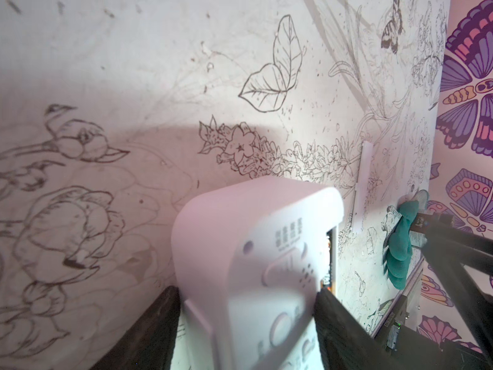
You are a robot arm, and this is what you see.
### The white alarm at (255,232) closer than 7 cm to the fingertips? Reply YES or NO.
YES

